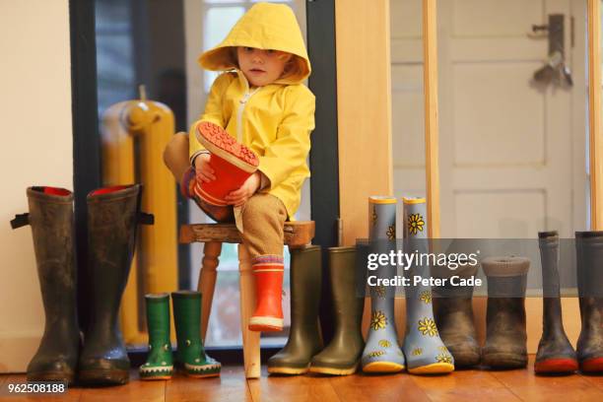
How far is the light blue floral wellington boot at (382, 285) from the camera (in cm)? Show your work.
Opposite edges: (383, 196), (382, 373)
Real size ~ 36.9 cm
Size in the image = sqrt((383 - 382)**2 + (373 - 196)**2) = 177 px
Focal length ~ 2070 px
Depth = focal length * real size / size in the image = 2070 * 36.9 / 177 = 431.5 cm
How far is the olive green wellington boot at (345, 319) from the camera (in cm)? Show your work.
Opposite edges: (354, 246), (333, 375)
Real size ~ 27.3 cm
Size in the image = sqrt((354 - 333)**2 + (375 - 246)**2) = 131 px
Depth = focal length * real size / size in the image = 2070 * 27.3 / 131 = 431.4 cm
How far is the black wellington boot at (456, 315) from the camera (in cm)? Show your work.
Opposite edges: (458, 264), (461, 368)
Real size ~ 22.1 cm
Size in the image = sqrt((461 - 458)**2 + (368 - 264)**2) = 104 px
Depth = focal length * real size / size in the image = 2070 * 22.1 / 104 = 439.9 cm
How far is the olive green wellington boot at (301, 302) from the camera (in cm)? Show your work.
Opposite edges: (315, 245), (290, 375)
Real size ~ 27.7 cm
Size in the image = sqrt((315 - 290)**2 + (375 - 245)**2) = 132 px
Depth = focal length * real size / size in the image = 2070 * 27.7 / 132 = 434.4 cm
